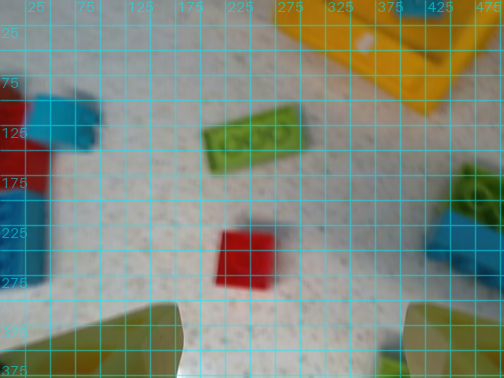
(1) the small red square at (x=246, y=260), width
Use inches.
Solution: 1.3 inches
